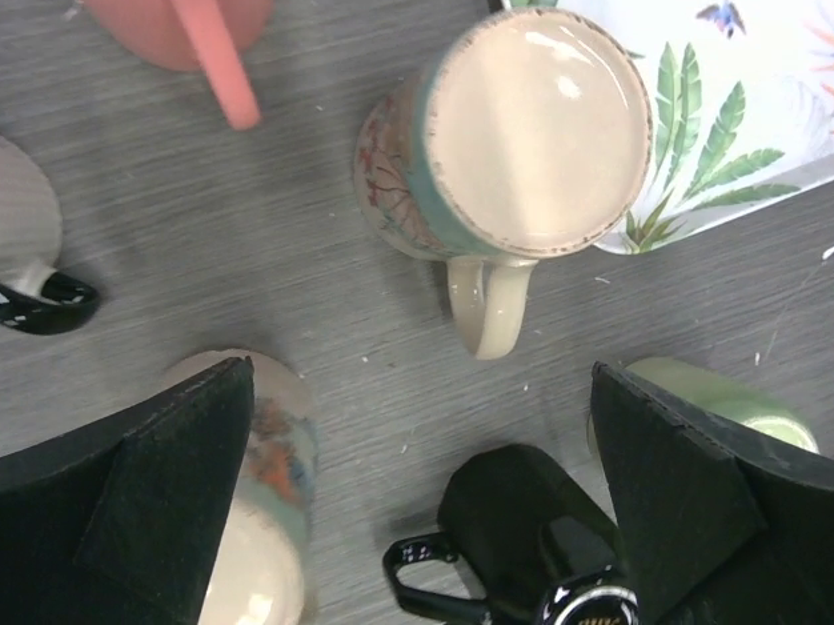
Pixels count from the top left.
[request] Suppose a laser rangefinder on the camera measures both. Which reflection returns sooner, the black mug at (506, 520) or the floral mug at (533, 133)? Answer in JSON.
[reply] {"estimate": "the floral mug"}
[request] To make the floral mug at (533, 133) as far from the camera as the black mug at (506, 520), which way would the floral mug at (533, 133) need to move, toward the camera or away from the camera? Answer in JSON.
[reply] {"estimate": "away from the camera"}
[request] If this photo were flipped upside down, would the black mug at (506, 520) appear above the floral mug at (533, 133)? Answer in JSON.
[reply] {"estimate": "yes"}
